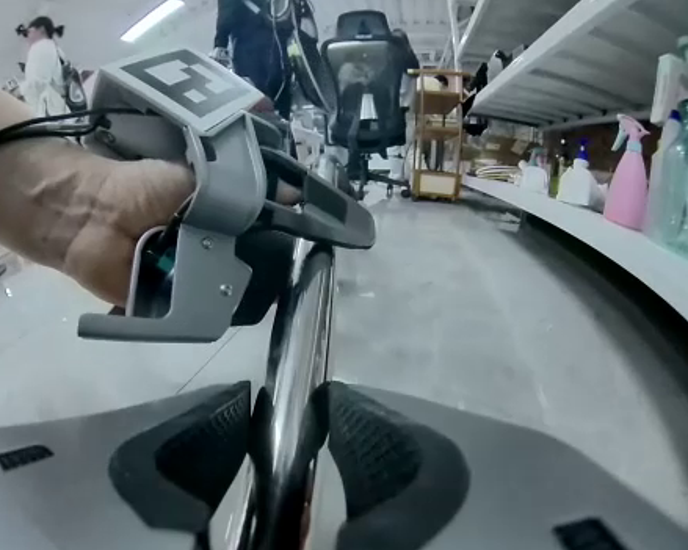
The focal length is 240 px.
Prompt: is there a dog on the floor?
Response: no, there's no dog on the floor.

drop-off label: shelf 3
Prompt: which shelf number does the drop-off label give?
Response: the label says shelf 3.

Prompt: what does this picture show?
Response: it's a gripper-camera view of a shiny metal pole held between two dark gripper pads, with a hand in a second grey gripper device next to it and a bright room behind.

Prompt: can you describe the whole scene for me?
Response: a shiny metal pole runs up from between the gripper's dark pads, and a hand using another grey gripper with a black and white marker is on the left. white shelves with spray bottles line the right side. farther back there's a dark office chair, a small wooden shelf cart and a couple of people on a pale floor.

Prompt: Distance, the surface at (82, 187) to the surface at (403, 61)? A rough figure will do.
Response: 1707 mm

